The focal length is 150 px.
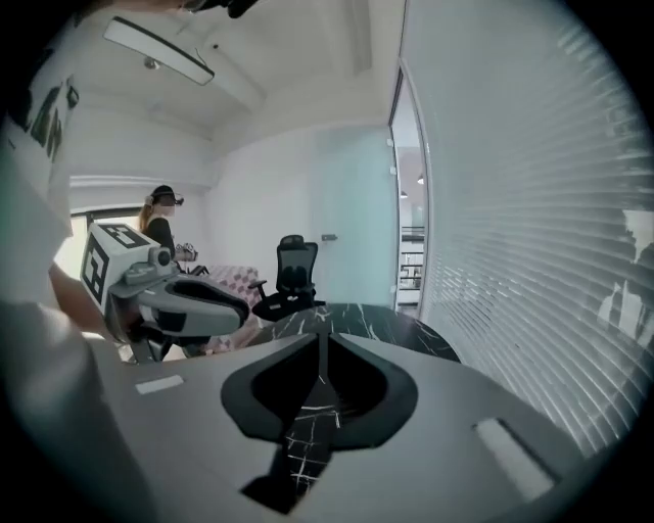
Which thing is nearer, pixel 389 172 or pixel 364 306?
pixel 364 306

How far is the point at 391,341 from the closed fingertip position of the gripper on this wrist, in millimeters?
577

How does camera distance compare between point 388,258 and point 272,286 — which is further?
point 272,286

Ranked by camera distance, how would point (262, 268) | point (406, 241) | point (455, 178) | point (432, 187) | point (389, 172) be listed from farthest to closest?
point (262, 268) > point (406, 241) > point (389, 172) > point (432, 187) > point (455, 178)

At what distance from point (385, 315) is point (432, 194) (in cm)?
70.7

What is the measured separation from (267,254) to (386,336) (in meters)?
1.980

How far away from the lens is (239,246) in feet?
7.428

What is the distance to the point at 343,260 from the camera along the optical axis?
191.2 cm

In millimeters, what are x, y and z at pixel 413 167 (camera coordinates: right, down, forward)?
(1264, -1329, 1889)

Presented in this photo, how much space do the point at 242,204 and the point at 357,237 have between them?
1.770m

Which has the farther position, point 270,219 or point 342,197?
point 270,219

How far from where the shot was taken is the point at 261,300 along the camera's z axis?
1.608 m

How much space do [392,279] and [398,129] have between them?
1.853 meters

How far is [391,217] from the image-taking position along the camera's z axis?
171.0 cm

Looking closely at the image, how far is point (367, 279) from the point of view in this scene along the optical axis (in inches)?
74.77

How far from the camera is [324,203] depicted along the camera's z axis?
6.036ft

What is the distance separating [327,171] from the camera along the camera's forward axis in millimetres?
1750

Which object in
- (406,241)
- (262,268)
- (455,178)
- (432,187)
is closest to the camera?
(455,178)

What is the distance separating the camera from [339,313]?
2.579 ft

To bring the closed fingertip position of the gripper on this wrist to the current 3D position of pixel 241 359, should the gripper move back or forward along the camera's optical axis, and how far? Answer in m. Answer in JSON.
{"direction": "back", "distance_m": 0.045}

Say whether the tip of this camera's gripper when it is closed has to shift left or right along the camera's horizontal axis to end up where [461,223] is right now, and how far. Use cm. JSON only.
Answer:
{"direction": "right", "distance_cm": 54.6}

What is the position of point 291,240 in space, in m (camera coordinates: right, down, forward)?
(-0.402, -0.197, 1.731)

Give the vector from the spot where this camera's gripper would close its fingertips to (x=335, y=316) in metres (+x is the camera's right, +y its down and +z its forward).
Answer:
(0.052, 0.248, 0.656)

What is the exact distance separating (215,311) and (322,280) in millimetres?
1920

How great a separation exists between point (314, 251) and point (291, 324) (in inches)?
42.06

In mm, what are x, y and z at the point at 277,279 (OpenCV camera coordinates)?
(-589, 258, 1777)

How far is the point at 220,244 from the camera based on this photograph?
236.9 cm
